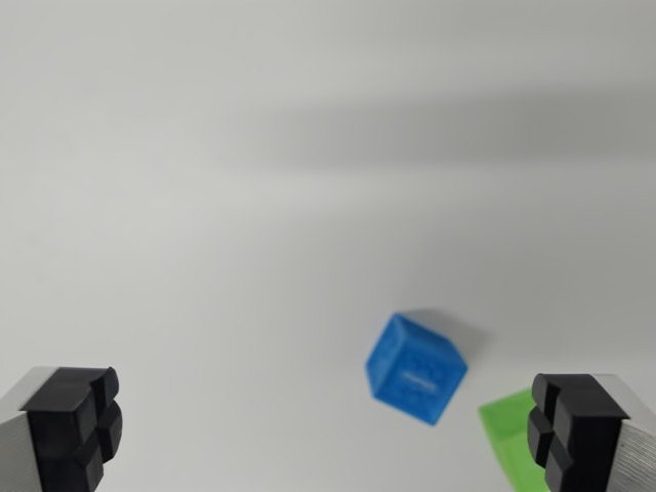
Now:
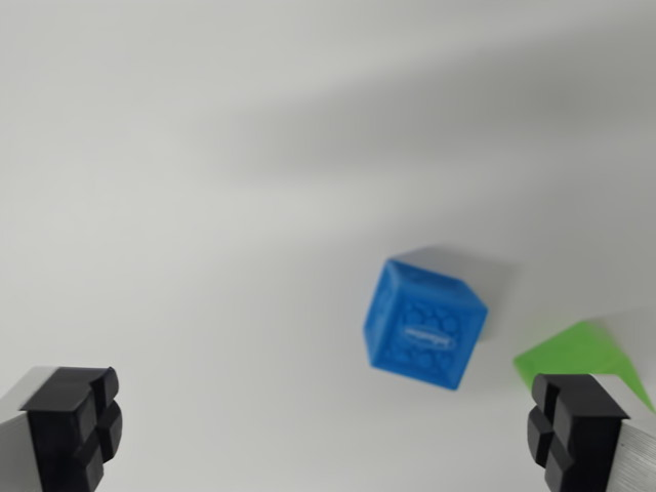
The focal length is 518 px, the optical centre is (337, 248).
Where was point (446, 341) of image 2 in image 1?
[432, 387]
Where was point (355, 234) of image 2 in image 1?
[372, 290]
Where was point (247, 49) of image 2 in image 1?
[315, 138]
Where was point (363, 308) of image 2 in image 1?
[368, 348]
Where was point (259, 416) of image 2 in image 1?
[268, 424]
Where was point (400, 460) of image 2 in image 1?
[375, 477]
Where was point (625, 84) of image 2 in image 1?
[594, 212]
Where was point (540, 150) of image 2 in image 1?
[524, 249]
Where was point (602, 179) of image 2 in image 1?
[566, 279]
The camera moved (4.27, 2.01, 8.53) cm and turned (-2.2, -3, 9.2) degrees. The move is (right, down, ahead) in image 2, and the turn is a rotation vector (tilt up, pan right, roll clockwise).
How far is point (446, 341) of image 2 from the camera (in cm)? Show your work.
Match in image 1: (432, 387)
Lens distortion: small
Corrected for the turn = (432, 387) rotated by (2.2, 3, -9.2) degrees = (479, 348)
Shift in x = 479 - 446 = 33 px
Pixels from centre = 479 - 337 = 142 px
Depth = (focal length * move right - pixels from centre * move ahead) / shift = (518 * 4.27 - 142 * 8.53) / 33 = (2211.86 - 1211.26) / 33 = 1000.6 / 33 = 30.3 cm
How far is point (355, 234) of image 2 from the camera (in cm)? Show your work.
Match in image 1: (372, 290)
Lens distortion: small
Corrected for the turn = (372, 290) rotated by (2.2, 3, -9.2) degrees = (404, 262)
Shift in x = 404 - 355 = 49 px
Pixels from centre = 404 - 337 = 67 px
Depth = (focal length * move right - pixels from centre * move ahead) / shift = (518 * 4.27 - 67 * 8.53) / 49 = (2211.86 - 571.51) / 49 = 1640.35 / 49 = 33.5 cm
